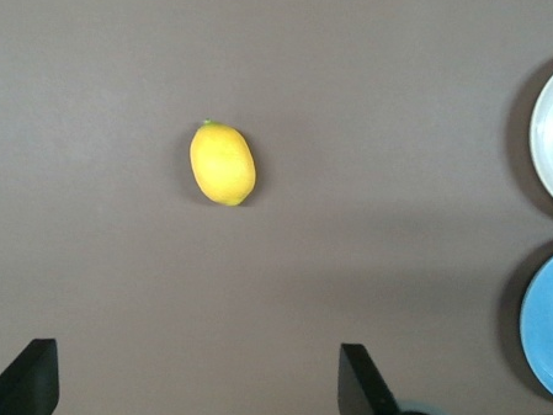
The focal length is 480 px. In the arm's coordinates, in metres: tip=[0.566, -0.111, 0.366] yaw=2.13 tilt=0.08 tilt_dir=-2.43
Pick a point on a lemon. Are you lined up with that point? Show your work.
Lemon: at (221, 159)
Going straight down, the gripper lands at: (224, 238)
Error right in the picture ≈ -0.001 m
Error up in the picture ≈ 0.085 m
Picture right, in the arm's axes = (cos(yaw), sin(yaw)) = (cos(2.13), sin(2.13)) = (-0.531, 0.848)
Picture up, in the arm's axes = (-sin(yaw), cos(yaw)) = (-0.848, -0.531)
Move = error right × picture right + error up × picture up = -0.001 × (-0.531, 0.848) + 0.085 × (-0.848, -0.531) = (-0.072, -0.046) m
New position = tip + move = (0.566, -0.111) + (-0.072, -0.046) = (0.494, -0.157) m
Length of the move = √((-0.072)² + (-0.046)²) = 0.085 m
Lined up (within 0.02 m)? 0.085 ≥ 0.02, so no
